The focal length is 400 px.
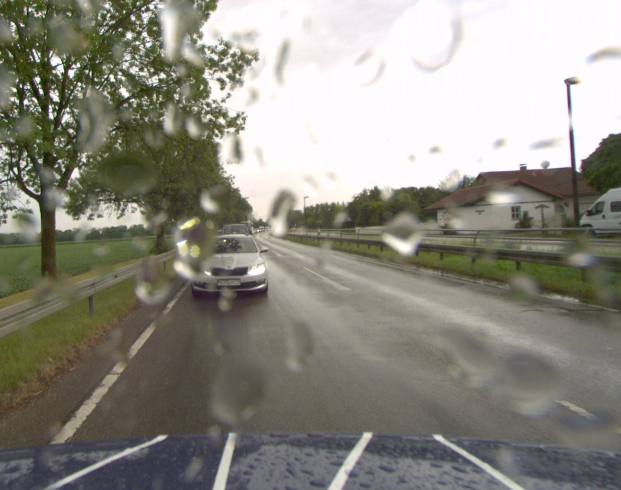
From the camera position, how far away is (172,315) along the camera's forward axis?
297 inches

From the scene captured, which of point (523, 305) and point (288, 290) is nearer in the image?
point (288, 290)

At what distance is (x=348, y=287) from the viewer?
1097 centimetres

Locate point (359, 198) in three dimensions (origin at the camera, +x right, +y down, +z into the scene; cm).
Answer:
(795, -854, 7525)

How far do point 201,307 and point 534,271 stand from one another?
27.8ft

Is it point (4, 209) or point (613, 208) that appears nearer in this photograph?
point (4, 209)

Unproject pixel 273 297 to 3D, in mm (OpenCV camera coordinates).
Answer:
(-969, 1257, 9568)

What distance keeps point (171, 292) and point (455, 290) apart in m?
9.12

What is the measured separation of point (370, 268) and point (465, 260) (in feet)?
11.3

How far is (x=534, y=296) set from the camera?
33.2ft

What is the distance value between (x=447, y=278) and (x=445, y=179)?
41.7m

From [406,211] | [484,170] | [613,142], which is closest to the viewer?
[613,142]

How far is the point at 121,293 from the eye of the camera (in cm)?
972

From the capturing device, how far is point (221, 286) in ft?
27.2

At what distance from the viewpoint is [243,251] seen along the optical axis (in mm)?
11175

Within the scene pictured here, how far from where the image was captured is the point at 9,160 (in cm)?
1255

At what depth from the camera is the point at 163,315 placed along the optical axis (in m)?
7.46

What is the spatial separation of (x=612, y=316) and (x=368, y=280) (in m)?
5.35

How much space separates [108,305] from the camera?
8.23 m

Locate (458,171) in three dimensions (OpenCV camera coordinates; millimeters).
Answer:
(16589, -8715, 51239)

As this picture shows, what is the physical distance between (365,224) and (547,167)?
75.0 ft

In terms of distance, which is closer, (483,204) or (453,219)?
(483,204)

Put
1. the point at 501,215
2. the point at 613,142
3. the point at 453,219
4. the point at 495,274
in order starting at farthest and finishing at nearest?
the point at 453,219, the point at 501,215, the point at 613,142, the point at 495,274
